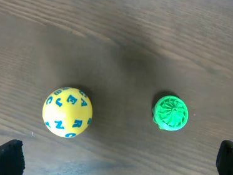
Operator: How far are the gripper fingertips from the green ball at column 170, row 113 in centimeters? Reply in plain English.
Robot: Estimated at 22 centimetres.
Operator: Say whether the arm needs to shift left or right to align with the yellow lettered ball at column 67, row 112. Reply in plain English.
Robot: left
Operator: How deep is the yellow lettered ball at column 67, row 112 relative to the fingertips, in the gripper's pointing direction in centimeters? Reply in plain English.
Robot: I'd say 13 centimetres.
